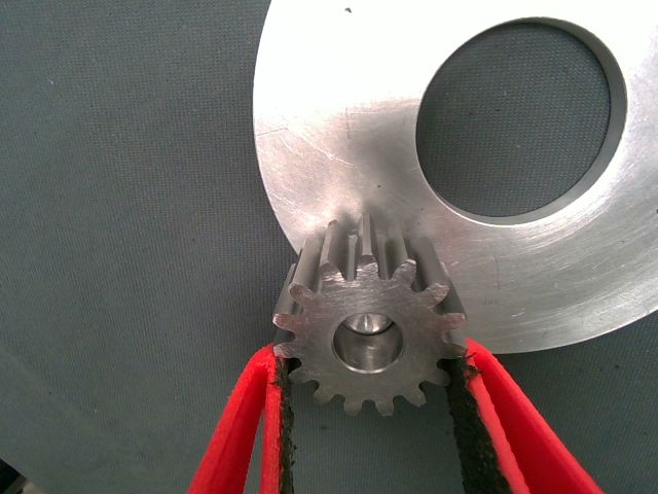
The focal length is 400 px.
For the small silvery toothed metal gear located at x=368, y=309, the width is 3.9 cm.
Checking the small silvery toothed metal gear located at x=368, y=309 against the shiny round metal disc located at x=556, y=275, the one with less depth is the small silvery toothed metal gear.
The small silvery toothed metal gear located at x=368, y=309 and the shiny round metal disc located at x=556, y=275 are 6.9 cm apart.
